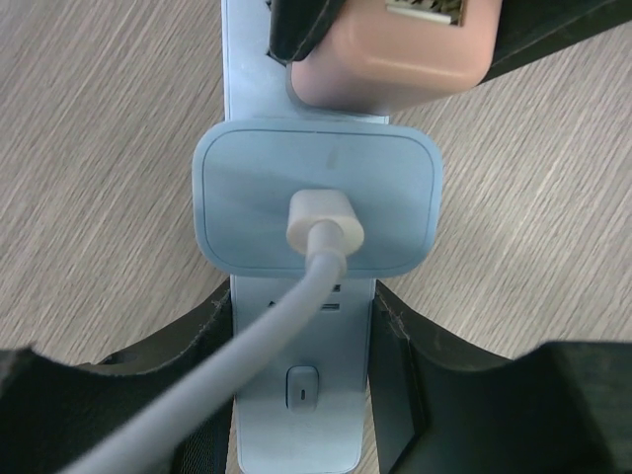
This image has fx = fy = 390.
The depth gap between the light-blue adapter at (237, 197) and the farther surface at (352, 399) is four centimetres.
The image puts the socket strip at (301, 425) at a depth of thirteen centimetres.
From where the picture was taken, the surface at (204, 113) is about eighteen centimetres away.
